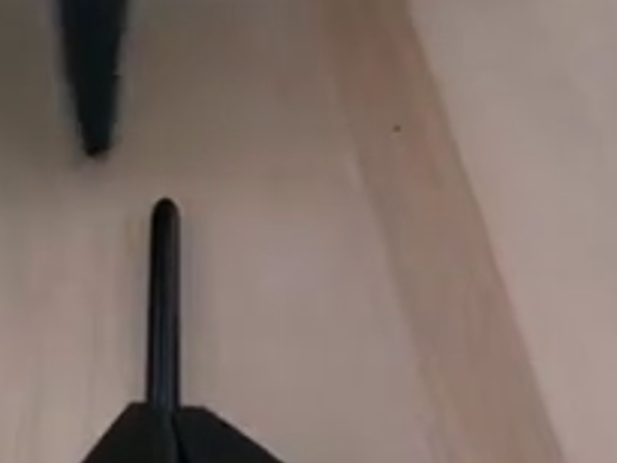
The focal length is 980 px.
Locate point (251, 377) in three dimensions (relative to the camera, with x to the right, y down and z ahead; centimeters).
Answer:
(-0.8, 1.8, 12.4)

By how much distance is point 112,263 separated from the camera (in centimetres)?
13.2

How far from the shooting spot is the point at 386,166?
0.476ft

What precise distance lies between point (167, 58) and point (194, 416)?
0.071 meters

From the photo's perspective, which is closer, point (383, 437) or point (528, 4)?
point (383, 437)

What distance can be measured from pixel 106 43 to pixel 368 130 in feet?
0.135

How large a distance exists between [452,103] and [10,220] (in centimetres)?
6.7

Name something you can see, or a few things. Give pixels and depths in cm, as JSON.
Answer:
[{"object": "thin dark-handled paintbrush", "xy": [161, 296], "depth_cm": 12.7}]

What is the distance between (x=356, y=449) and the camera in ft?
0.393

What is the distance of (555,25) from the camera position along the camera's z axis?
16.4 centimetres

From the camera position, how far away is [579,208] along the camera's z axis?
0.471 feet

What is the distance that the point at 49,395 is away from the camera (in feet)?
0.391

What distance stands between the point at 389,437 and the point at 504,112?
0.182 ft

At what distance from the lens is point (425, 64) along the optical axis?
0.157 meters

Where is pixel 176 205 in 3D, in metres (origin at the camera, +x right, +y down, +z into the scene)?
(-0.019, -0.004, 0.138)

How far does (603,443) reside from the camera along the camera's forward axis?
12.4 centimetres

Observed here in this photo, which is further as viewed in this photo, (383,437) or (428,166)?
(428,166)

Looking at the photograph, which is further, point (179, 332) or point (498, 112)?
point (498, 112)
